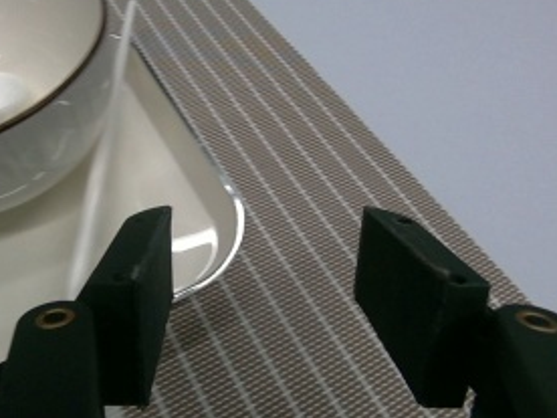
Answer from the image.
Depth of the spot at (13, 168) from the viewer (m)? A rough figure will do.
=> It's about 0.12 m away.
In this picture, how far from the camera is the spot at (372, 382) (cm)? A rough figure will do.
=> Depth: 15 cm.
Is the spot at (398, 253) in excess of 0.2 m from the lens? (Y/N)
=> N
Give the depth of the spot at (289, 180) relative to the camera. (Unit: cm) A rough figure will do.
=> About 20 cm.
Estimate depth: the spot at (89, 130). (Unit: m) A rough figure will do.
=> Maybe 0.14 m.
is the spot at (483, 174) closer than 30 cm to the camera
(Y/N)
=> Y
